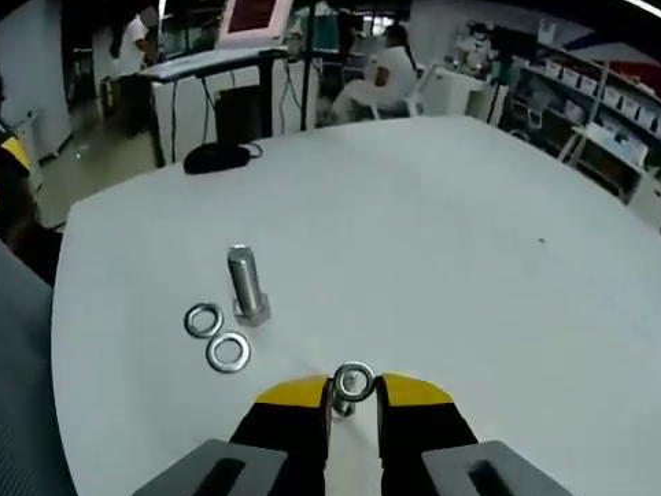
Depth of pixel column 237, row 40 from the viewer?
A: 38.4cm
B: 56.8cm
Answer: B
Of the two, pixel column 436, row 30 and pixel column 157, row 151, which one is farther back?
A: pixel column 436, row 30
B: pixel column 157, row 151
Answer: A
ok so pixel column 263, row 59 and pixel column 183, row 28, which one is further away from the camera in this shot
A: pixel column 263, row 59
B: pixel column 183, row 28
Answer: B
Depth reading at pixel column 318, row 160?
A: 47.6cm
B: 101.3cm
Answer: A
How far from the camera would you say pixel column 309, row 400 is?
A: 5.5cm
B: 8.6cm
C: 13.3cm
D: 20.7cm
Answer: B
